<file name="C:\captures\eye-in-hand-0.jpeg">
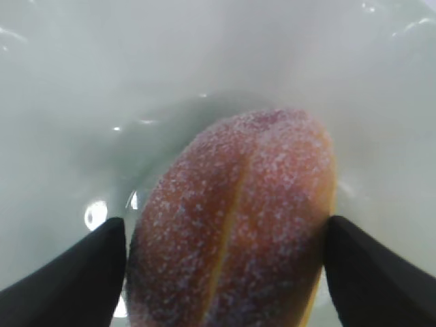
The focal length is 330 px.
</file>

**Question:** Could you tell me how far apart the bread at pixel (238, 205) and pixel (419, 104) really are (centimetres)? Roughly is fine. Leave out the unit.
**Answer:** 8

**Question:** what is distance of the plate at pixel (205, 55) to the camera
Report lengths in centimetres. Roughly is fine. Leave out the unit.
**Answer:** 13

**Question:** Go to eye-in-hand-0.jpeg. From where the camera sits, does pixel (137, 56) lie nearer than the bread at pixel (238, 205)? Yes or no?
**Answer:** No

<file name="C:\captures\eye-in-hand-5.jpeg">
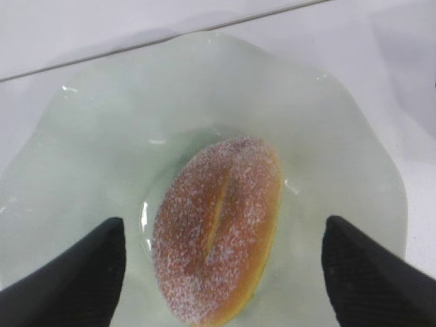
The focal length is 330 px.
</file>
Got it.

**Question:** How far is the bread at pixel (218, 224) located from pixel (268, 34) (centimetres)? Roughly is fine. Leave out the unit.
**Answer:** 15

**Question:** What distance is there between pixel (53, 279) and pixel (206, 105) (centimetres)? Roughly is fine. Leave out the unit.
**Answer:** 14

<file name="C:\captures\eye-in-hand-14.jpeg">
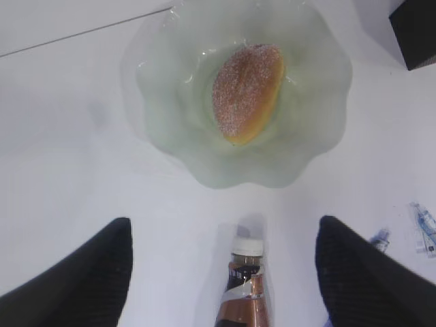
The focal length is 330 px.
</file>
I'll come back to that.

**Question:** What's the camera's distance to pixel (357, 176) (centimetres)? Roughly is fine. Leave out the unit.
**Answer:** 39

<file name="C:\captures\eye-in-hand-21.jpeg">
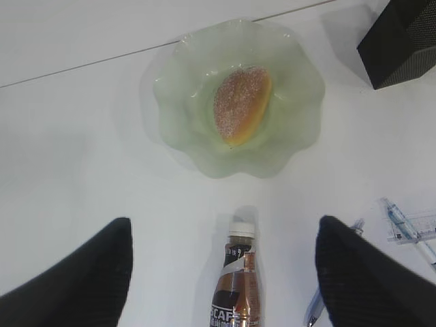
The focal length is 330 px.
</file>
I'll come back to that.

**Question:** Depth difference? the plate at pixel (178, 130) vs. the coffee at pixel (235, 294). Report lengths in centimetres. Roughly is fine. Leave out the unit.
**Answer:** 6

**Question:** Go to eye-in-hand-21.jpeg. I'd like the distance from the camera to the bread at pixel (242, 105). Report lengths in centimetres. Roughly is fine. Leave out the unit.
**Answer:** 41

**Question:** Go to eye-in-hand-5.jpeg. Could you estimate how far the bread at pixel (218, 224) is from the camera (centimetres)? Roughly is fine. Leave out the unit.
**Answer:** 16

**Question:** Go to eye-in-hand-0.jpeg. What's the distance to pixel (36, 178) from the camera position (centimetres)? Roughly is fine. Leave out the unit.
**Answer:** 13

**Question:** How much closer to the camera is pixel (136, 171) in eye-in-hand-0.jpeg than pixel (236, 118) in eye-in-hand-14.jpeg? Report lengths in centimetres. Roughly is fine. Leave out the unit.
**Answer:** 19

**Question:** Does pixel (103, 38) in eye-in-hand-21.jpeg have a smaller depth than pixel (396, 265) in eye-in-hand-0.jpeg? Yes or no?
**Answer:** No

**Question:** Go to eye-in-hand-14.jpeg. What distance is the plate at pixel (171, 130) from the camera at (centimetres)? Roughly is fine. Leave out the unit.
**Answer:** 36

